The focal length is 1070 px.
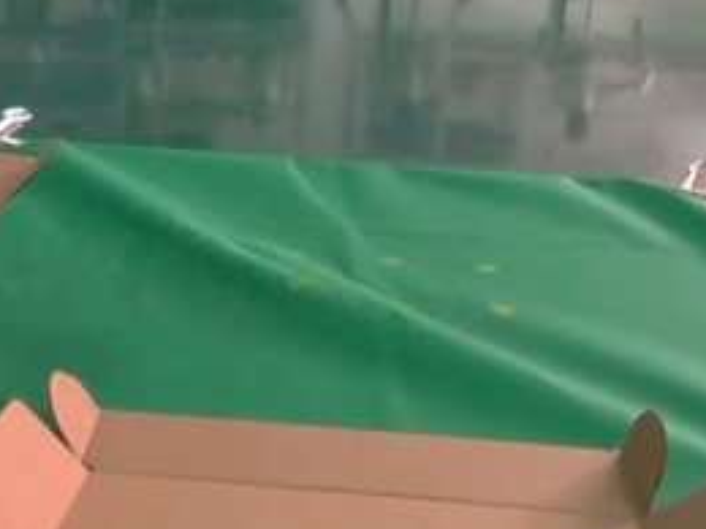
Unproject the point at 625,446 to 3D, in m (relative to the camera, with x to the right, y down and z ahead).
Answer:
(0.121, 0.081, 0.524)

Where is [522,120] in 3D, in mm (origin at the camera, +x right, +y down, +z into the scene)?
(469, -410, 3085)

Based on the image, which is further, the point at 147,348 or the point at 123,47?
the point at 123,47

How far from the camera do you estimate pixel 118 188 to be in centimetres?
76.2

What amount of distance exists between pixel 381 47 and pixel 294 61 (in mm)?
360

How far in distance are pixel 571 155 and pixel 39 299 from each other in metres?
2.410

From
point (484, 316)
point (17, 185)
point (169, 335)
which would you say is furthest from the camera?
point (484, 316)

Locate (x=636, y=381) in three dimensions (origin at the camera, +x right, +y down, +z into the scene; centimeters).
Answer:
(14.8, 6.0, 61.0)

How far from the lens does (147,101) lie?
2909 millimetres

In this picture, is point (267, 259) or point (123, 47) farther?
point (123, 47)

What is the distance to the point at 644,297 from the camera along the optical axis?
27.98 inches

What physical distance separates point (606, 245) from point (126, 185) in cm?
34.0

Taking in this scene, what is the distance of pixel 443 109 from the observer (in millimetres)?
3086

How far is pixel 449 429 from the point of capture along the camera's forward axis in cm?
54.8

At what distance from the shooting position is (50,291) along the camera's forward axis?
628mm

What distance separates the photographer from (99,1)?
3.848 m

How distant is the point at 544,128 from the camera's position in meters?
3.033

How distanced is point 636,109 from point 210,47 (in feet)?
4.334

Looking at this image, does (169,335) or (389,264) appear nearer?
(169,335)

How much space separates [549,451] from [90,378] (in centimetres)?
22.6

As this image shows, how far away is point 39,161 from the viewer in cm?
57.4

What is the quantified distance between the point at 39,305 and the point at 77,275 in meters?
0.043

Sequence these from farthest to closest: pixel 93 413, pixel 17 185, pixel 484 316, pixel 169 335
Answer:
pixel 484 316 > pixel 169 335 > pixel 17 185 > pixel 93 413
